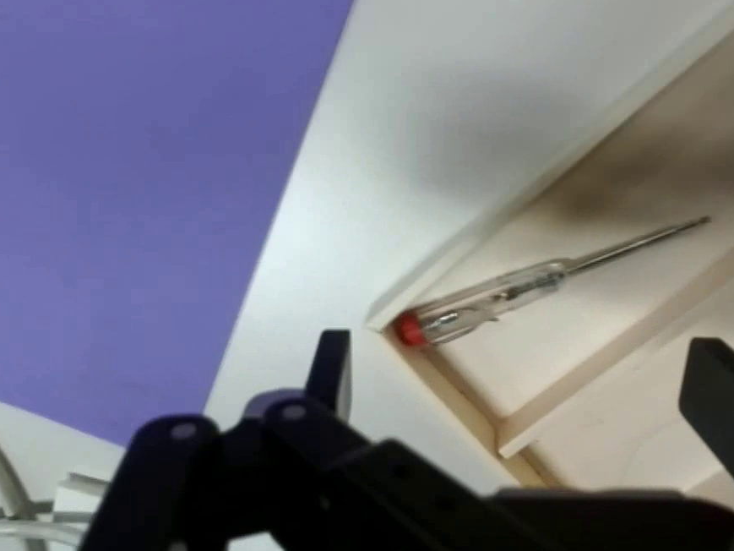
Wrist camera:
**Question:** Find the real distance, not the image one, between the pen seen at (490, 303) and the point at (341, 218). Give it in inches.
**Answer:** The pen seen at (490, 303) and the point at (341, 218) are 3.1 in apart.

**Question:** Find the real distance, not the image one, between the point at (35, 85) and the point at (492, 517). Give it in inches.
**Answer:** The point at (35, 85) and the point at (492, 517) are 11.2 in apart.

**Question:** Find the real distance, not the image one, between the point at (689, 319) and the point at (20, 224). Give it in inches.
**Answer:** The point at (689, 319) and the point at (20, 224) are 12.4 in apart.

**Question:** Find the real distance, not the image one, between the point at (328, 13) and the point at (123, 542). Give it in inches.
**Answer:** The point at (328, 13) and the point at (123, 542) are 9.0 in apart.

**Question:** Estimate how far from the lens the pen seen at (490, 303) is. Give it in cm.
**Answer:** From where the picture was taken, the pen seen at (490, 303) is about 27.9 cm away.

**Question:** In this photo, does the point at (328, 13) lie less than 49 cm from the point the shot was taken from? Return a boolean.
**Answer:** True

